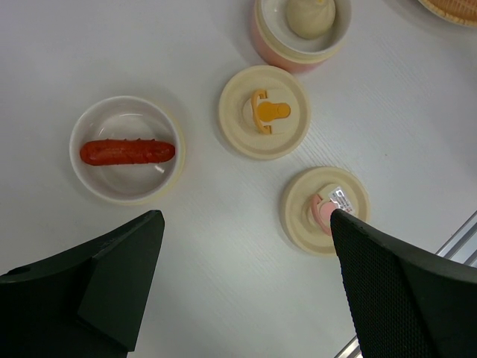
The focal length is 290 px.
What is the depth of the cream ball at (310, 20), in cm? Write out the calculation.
Real span ~ 5.7 cm
Edge pixels: (285, 20), (334, 20)
Span in pixels = 334 - 285 = 49 px
Depth = focal length * real span / span in pixels = 290 * 5.7 / 49 = 33.7 cm
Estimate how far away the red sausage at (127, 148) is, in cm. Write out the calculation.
Real span ~ 2.5 cm
Edge pixels: (127, 140), (128, 164)
Span in pixels = sqrt((128 - 127)**2 + (164 - 140)**2) = 24 px
Depth = focal length * real span / span in pixels = 290 * 2.5 / 24 = 30.2 cm
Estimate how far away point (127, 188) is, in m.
0.33
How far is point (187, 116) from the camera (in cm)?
35.7
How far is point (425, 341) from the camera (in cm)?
7.0
